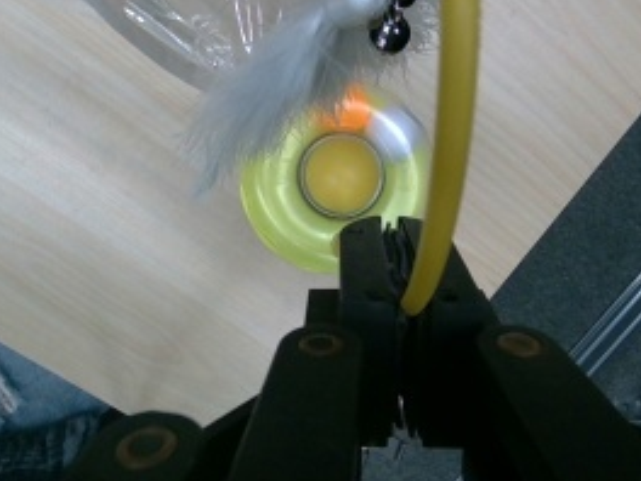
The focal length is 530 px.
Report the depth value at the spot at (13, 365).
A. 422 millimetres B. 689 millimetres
A.
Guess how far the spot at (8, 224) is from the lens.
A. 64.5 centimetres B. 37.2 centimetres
B.
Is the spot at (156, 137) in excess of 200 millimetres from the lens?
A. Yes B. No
A.
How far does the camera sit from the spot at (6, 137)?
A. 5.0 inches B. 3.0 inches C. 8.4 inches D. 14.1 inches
D.
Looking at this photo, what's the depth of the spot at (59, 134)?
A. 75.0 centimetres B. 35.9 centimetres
B.
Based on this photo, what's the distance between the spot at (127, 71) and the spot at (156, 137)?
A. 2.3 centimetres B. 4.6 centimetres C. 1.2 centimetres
B.
